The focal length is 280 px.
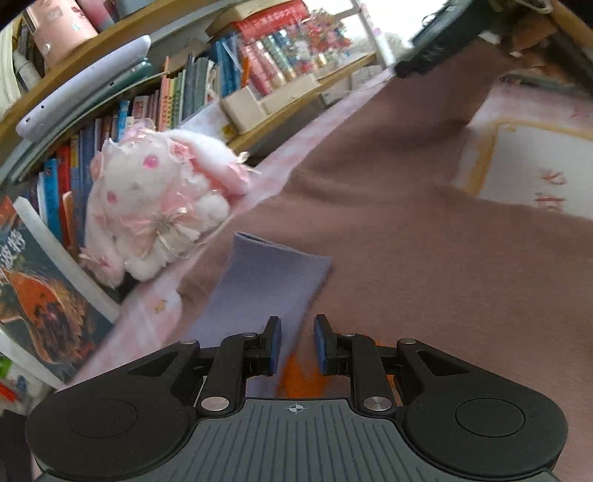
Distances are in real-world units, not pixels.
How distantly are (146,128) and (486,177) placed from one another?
1.178 feet

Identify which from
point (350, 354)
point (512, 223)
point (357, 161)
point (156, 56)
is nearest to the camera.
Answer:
point (350, 354)

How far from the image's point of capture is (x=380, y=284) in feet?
0.55

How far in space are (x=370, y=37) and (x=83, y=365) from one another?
832 millimetres

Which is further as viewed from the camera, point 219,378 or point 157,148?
point 157,148

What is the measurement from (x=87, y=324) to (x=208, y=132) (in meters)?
0.34

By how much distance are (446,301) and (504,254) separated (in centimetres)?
5.1

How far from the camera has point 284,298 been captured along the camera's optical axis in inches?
7.29

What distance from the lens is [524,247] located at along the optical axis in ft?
0.42

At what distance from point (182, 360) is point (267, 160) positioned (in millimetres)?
371

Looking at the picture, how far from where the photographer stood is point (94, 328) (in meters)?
0.27

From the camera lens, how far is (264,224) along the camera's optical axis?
9.66 inches

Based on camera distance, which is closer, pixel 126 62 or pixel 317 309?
pixel 317 309

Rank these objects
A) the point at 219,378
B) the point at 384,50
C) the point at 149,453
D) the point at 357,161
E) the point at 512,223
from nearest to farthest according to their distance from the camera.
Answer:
the point at 149,453
the point at 219,378
the point at 512,223
the point at 357,161
the point at 384,50

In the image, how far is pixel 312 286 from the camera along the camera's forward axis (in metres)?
0.18

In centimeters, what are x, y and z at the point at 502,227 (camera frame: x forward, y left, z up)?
(14.5, -13.6, 1.8)

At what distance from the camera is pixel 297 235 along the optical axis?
0.734 ft

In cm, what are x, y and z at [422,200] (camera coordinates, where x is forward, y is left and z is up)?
(19.4, -9.6, 4.3)

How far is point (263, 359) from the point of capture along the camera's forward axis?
0.09 meters

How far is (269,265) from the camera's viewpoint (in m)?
0.20

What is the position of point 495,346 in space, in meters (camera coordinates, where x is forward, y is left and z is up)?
(0.106, -0.098, -0.045)

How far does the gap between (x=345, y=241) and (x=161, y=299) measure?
8.54 inches
